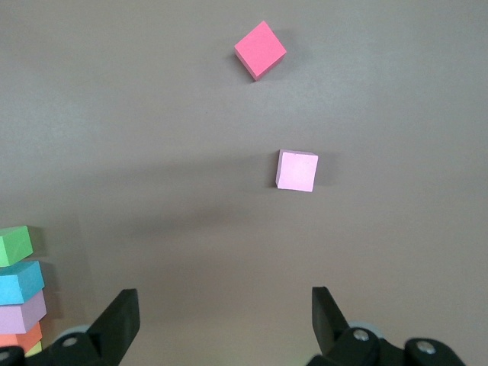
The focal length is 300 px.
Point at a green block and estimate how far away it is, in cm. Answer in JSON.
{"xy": [16, 245], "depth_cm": 55.6}
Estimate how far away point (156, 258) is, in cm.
60.3
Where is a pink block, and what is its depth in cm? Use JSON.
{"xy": [297, 165], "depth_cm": 49.2}
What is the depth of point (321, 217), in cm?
57.2
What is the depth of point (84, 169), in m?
0.57
